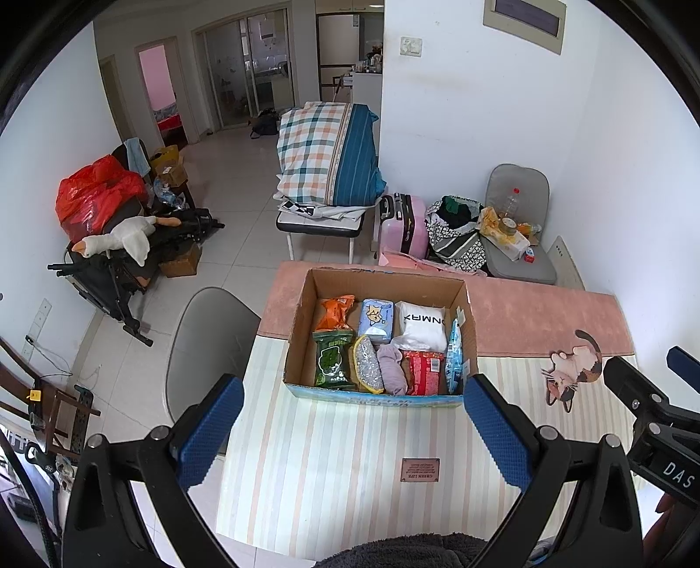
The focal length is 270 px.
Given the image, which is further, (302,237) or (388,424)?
(302,237)

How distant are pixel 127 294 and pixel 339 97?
8.387 ft

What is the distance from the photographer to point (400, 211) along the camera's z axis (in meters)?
1.194

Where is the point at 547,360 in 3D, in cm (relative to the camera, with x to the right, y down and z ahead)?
(49.3, 16.4, 53.2)

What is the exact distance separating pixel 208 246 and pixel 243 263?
41.4cm

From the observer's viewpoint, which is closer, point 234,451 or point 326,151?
point 234,451

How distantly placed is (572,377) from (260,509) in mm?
787

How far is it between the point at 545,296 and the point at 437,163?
0.833 m

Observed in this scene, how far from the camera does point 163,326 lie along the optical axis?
140.0 centimetres

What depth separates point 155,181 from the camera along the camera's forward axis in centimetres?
153.0

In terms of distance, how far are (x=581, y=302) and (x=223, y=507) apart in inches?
43.58

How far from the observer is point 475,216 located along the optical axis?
49.26 inches

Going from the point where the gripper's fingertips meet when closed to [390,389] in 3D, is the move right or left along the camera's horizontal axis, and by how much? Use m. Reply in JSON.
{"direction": "right", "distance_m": 0.072}

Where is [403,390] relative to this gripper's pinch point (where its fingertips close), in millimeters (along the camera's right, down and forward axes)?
(94, 142, 340)

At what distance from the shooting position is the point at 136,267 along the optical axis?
131.2 centimetres

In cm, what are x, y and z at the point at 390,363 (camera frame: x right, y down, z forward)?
(7.2, 13.2, 50.3)

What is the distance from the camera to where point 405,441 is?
456 millimetres

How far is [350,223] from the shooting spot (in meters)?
1.235

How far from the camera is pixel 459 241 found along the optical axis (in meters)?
1.188

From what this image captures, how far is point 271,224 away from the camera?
6.220ft

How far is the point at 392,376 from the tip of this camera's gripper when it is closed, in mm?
387

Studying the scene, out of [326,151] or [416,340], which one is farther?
[326,151]

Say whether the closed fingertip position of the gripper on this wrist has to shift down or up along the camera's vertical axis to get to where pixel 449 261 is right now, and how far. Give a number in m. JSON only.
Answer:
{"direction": "up", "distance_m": 0.193}

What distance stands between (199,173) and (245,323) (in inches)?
110.79

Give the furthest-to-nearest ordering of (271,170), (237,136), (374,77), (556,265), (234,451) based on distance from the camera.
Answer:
(237,136)
(271,170)
(374,77)
(556,265)
(234,451)

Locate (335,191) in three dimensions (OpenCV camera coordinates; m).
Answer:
(-0.078, -0.482, 1.174)

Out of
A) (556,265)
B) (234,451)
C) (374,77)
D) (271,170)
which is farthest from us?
(271,170)
